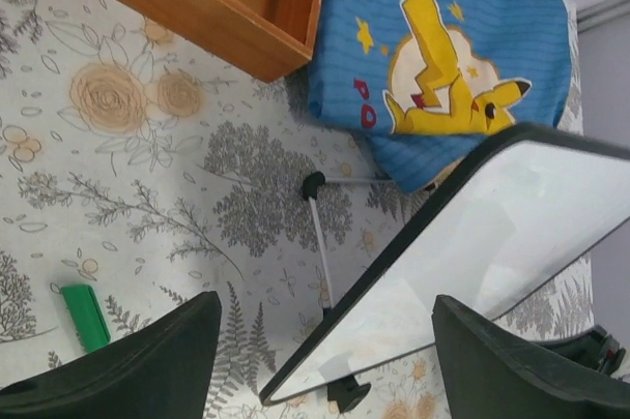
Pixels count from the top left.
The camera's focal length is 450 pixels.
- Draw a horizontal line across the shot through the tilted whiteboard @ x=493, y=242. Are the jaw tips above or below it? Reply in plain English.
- In the shot, the jaw tips are below the tilted whiteboard @ x=493, y=242.
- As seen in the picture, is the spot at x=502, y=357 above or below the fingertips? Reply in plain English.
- In the picture, the spot at x=502, y=357 is below the fingertips.
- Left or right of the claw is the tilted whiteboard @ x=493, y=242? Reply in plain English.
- Relative to the gripper, the tilted whiteboard is on the right.
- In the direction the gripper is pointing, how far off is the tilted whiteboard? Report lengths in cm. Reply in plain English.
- The approach depth from the fingertips to the tilted whiteboard is about 6.6cm.
